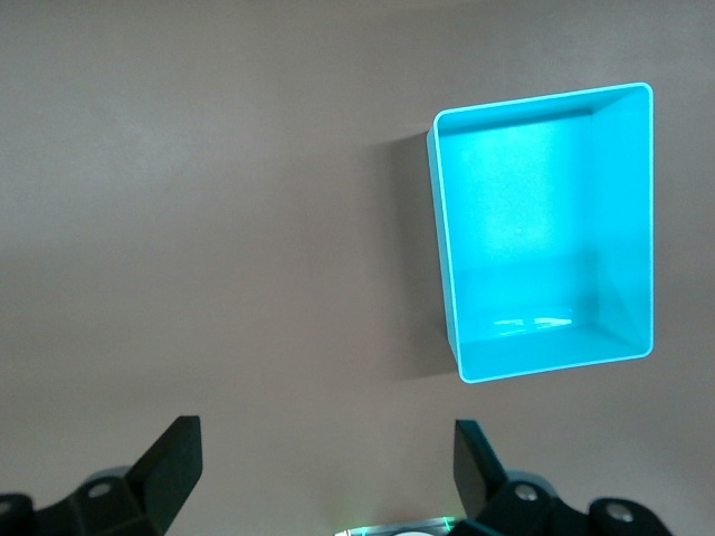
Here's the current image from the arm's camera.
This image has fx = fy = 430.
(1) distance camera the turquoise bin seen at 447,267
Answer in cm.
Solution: About 53.1 centimetres from the camera.
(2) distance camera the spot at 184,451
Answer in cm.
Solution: About 13.6 centimetres from the camera.
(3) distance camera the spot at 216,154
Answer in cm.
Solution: About 56.2 centimetres from the camera.
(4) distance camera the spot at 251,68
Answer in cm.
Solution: About 54.3 centimetres from the camera.
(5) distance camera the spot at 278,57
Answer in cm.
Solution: About 54.1 centimetres from the camera.
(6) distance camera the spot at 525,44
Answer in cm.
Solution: About 54.7 centimetres from the camera.
